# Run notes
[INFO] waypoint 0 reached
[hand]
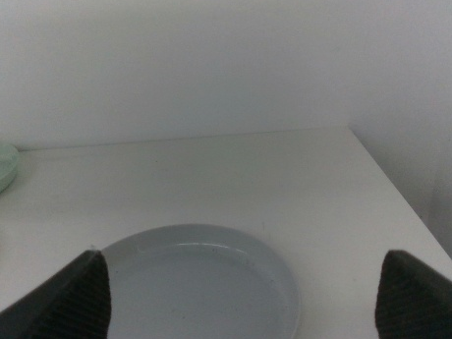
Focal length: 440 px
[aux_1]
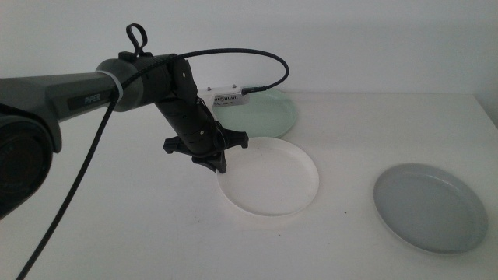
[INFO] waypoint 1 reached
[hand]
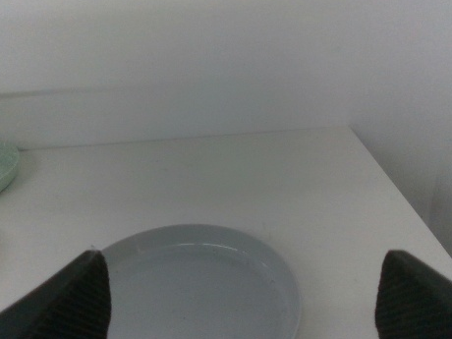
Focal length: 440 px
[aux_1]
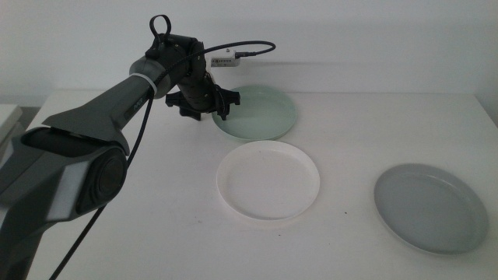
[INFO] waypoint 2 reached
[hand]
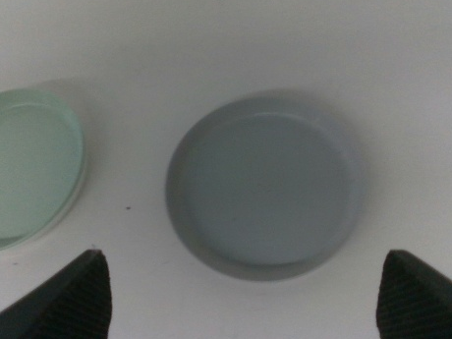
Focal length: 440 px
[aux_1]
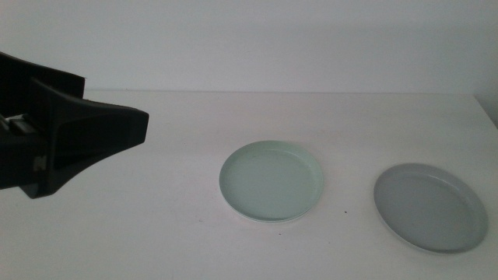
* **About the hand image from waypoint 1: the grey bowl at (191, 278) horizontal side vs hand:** left
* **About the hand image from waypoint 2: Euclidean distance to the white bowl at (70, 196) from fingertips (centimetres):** 36.4
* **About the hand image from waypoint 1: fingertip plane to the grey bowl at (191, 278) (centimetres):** 21.9
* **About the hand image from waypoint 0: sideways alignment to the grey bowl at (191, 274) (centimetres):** left: 3.3
